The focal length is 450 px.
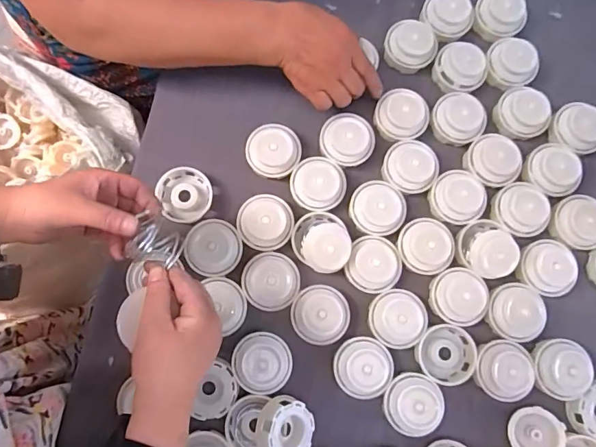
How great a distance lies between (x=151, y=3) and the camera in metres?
0.426

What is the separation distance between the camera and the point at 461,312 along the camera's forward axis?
0.486 metres

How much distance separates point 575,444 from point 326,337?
28.2cm

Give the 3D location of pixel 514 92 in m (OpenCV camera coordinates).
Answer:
(0.252, -0.154, 0.547)

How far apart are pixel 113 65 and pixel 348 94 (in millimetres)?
347

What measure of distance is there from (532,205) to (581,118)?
0.122 metres

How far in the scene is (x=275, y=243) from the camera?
48.3cm

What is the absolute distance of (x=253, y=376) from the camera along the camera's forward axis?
0.440 m

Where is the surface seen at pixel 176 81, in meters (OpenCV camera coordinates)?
(-0.143, -0.166, 0.516)

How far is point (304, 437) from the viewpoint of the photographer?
446 millimetres

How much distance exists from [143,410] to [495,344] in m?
0.372

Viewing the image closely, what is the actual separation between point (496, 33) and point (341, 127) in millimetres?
235

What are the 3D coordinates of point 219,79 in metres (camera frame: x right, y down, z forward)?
(-0.094, -0.171, 0.525)

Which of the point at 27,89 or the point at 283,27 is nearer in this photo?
the point at 283,27

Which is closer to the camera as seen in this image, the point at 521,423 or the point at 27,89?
the point at 521,423

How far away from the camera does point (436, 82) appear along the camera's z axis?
0.555 m

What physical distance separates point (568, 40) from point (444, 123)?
8.68 inches

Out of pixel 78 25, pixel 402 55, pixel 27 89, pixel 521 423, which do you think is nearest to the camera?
pixel 78 25

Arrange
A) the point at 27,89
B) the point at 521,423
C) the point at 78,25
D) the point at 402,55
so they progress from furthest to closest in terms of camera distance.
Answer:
1. the point at 27,89
2. the point at 402,55
3. the point at 521,423
4. the point at 78,25

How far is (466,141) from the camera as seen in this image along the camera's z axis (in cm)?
53.2

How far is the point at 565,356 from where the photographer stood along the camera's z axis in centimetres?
49.3

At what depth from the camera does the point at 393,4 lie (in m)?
0.573

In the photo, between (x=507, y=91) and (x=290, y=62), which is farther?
(x=507, y=91)
